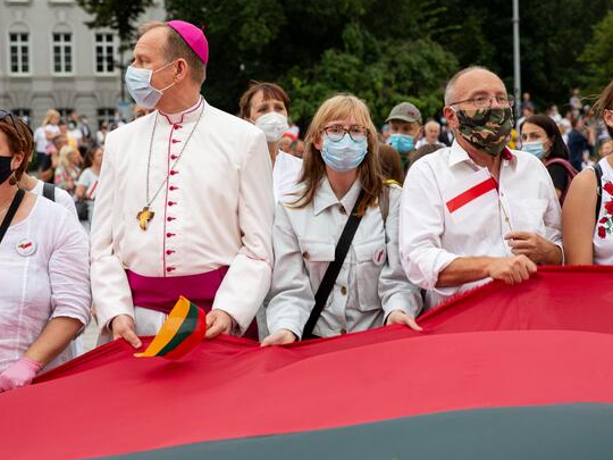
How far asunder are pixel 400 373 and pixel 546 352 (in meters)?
0.57

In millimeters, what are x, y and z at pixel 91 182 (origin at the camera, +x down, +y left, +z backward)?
(-640, 2889, -15710)

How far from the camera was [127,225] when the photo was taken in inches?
211

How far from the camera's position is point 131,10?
47023 millimetres

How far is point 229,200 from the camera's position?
5.34 m

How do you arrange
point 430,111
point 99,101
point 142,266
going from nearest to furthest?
point 142,266
point 430,111
point 99,101

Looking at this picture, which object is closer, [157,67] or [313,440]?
[313,440]

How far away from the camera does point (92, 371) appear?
16.1ft

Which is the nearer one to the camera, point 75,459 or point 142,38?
point 75,459

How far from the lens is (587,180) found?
18.0 feet

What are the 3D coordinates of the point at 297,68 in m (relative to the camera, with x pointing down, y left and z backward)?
(-5.81, 0.31, -42.29)

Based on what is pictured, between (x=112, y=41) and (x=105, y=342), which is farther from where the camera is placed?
(x=112, y=41)

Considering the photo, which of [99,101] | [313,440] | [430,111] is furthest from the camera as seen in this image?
[99,101]

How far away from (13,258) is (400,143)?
581 centimetres

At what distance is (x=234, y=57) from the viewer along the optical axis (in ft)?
143

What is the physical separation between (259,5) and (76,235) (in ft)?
117

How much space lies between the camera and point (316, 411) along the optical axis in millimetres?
4388

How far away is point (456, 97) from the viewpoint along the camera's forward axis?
18.0 ft

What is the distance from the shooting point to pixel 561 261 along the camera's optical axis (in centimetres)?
538

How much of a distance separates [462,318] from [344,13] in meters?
38.6

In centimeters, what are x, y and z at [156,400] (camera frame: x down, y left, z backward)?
(67, 59, -463)

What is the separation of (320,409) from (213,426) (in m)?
0.40

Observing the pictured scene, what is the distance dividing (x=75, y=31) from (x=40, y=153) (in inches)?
1771
